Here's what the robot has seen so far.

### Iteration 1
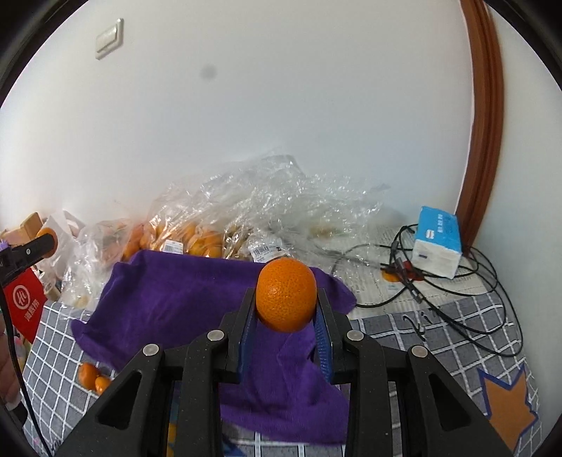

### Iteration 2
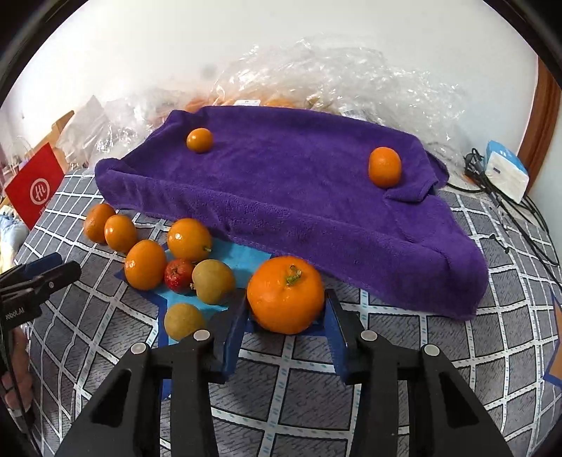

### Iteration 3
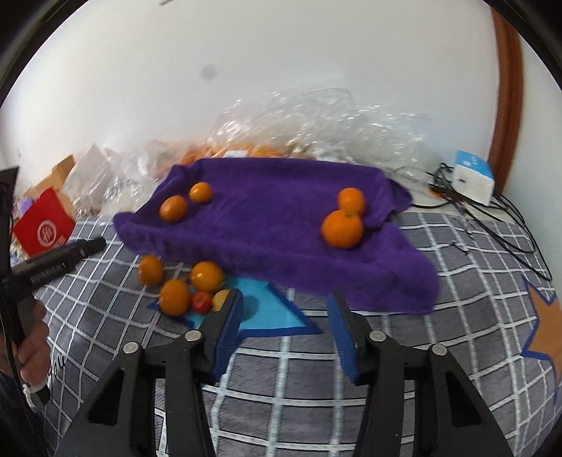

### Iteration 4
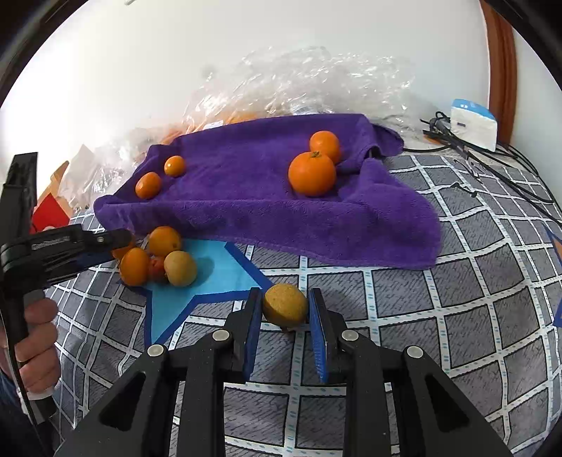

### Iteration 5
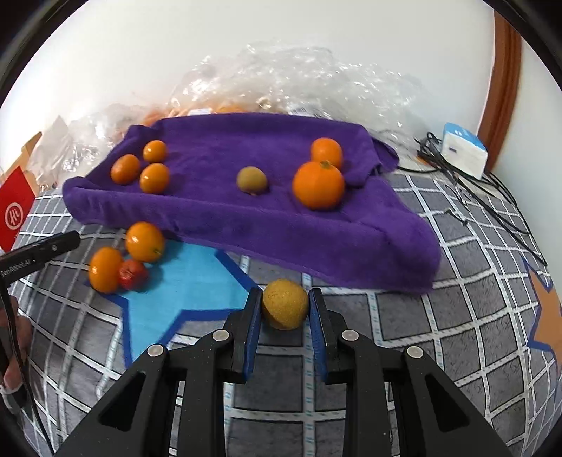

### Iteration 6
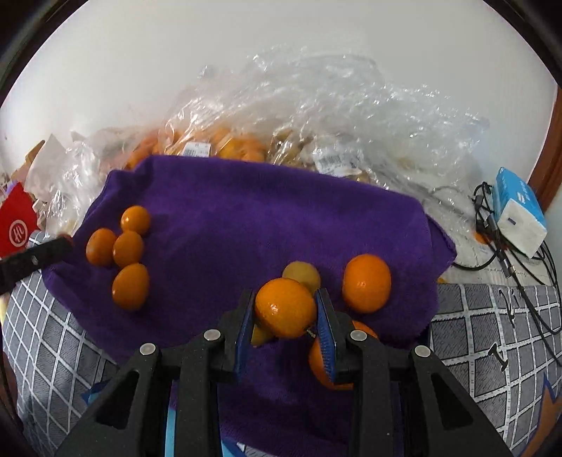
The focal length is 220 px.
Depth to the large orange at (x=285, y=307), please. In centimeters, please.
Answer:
10.0 cm
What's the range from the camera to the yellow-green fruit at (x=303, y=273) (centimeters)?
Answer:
14.0 cm
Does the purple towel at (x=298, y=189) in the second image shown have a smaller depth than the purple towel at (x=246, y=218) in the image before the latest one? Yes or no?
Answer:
No
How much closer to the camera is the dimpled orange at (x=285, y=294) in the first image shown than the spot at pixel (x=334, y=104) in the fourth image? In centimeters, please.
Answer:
19.1 cm
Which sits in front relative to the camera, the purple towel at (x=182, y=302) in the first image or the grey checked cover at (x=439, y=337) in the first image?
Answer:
The grey checked cover
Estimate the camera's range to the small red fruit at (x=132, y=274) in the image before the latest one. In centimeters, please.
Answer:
12.1 cm
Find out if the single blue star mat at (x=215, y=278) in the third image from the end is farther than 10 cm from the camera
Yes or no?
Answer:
Yes
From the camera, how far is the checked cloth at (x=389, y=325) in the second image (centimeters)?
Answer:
11.5 cm
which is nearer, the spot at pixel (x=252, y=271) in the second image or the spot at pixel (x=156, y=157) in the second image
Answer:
The spot at pixel (x=252, y=271) in the second image
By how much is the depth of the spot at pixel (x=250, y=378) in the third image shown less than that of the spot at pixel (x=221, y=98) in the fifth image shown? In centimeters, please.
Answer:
18.3 cm
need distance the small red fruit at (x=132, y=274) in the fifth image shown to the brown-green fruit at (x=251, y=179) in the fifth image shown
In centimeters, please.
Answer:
12.4 cm
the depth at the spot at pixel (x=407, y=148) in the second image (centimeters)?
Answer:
21.7 cm
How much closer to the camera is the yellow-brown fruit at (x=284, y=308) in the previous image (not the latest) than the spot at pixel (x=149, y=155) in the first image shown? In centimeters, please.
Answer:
26.5 cm
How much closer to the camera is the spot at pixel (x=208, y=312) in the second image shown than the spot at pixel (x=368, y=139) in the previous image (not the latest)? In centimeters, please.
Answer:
9.8 cm
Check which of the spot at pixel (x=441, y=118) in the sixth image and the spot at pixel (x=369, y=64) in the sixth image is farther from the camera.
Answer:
The spot at pixel (x=369, y=64) in the sixth image
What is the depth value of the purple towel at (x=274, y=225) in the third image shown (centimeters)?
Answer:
26.5 cm
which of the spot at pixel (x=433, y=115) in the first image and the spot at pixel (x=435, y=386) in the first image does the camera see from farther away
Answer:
The spot at pixel (x=433, y=115) in the first image
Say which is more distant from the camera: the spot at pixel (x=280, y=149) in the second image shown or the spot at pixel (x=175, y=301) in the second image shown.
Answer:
The spot at pixel (x=280, y=149) in the second image shown
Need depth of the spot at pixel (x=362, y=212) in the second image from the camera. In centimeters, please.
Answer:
17.2 cm
